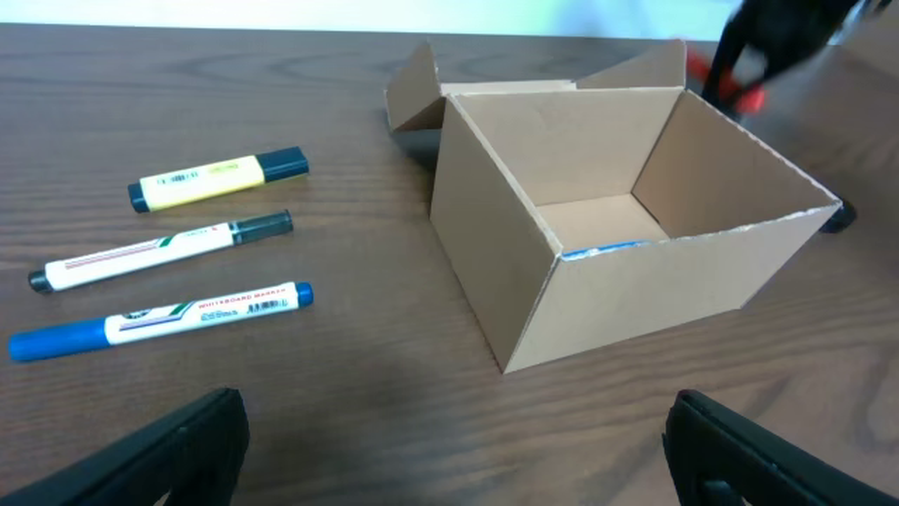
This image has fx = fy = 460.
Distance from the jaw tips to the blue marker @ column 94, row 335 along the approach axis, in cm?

about 11.1 cm

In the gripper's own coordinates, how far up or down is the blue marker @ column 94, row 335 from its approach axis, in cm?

down by 6.2 cm

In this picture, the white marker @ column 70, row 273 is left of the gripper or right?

left

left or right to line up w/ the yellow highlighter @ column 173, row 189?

left

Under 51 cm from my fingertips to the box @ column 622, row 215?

yes

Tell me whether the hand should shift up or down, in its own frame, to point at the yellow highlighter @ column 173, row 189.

down

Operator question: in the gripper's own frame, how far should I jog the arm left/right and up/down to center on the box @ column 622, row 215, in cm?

right by 14.1 cm, then down by 6.6 cm

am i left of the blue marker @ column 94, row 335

no

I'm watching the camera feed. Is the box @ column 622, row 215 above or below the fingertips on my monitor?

above

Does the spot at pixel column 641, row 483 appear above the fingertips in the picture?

no

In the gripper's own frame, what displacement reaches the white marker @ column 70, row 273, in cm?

left by 20.8 cm, then down by 4.6 cm, then forward by 14.5 cm

